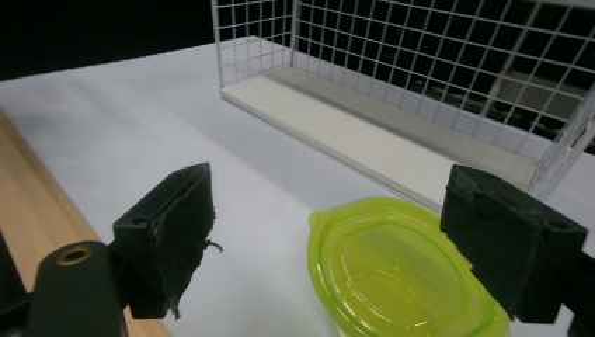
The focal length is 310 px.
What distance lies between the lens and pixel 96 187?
11.39 inches

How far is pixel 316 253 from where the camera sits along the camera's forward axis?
176 millimetres

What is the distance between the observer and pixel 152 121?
1.276 feet

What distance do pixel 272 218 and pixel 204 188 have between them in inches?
7.52

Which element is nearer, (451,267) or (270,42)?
(451,267)

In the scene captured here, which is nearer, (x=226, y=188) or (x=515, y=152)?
(x=226, y=188)

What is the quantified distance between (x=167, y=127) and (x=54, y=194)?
5.60 inches

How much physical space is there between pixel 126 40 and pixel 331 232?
2.373 ft

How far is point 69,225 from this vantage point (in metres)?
0.25

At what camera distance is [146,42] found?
0.72 meters

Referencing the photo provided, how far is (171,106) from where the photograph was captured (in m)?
0.43

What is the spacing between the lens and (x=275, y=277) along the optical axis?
0.23 m

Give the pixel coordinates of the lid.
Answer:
(393,280)

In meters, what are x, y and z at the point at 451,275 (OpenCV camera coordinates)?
(0.088, 0.061, 0.173)

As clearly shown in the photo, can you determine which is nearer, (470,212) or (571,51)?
(470,212)

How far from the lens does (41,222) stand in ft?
0.83

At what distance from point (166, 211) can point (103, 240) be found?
219 mm

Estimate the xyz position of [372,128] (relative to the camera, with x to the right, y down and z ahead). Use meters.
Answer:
(0.098, -0.052, 0.390)
